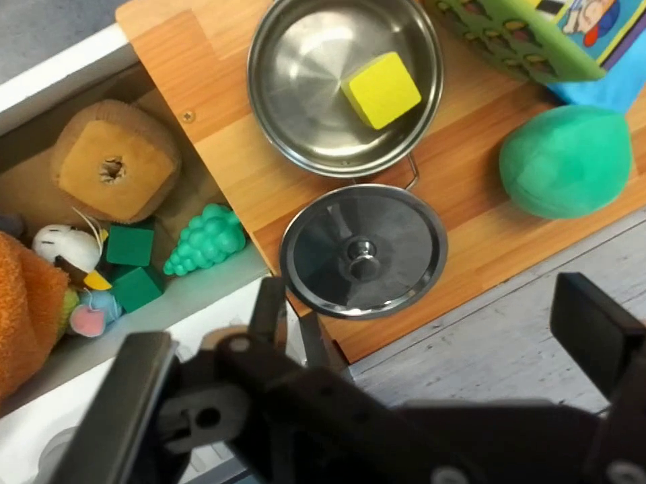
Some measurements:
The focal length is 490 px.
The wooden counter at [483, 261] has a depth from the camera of 31.3 cm.
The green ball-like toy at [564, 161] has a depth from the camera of 24.5 cm.
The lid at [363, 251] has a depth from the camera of 29.2 cm.
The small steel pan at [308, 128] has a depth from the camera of 27.4 cm.
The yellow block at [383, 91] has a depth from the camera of 25.1 cm.
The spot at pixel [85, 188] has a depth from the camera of 31.3 cm.
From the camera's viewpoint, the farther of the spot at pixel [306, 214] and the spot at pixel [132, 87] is the spot at pixel [132, 87].
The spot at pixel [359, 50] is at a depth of 26.6 cm.
